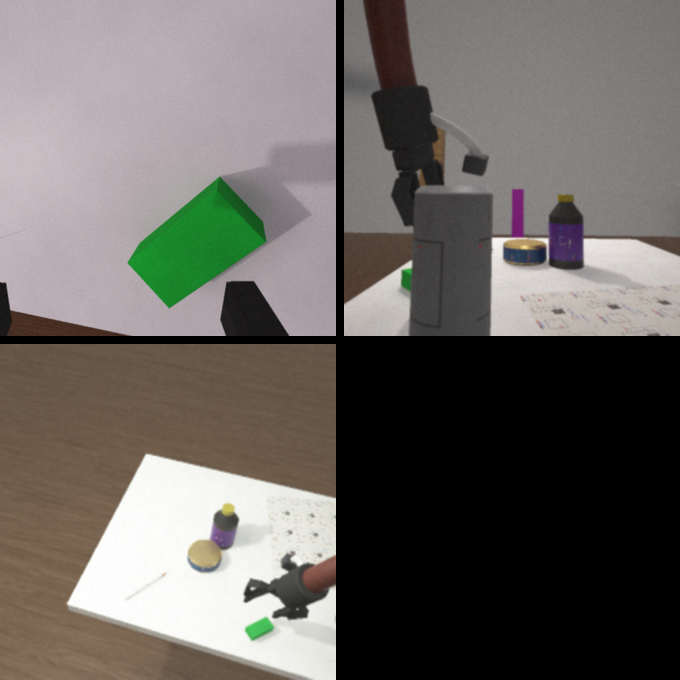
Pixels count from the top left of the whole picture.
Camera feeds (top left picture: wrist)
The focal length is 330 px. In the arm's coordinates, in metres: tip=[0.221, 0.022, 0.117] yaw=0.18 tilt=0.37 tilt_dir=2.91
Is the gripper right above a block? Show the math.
Block: pixel (198, 243)
Spot straight below the gripper: (169, 209)
Gap right in the picture ≈ 0.017 m
Gap up in the picture ≈ -0.005 m
Picture right, in the arm's axes = (cos(yaw), sin(yaw)) = (cos(0.18), sin(0.18)) = (0.984, 0.179)
Picture up, in the arm's axes = (-sin(yaw), cos(yaw)) = (-0.179, 0.984)
Move = gap right * picture right + gap up * picture up = 0.017 * (0.984, 0.179) + (-0.005) * (-0.179, 0.984) = (0.018, -0.002) m
New position = tip + move = (0.221, 0.022) + (0.018, -0.002) = (0.239, 0.020) m
Length of the move = sqrt(0.018^2 + (-0.002)^2) = 0.018 m
Lined up (within 0.02 m)? 0.018 < 0.02, so yes
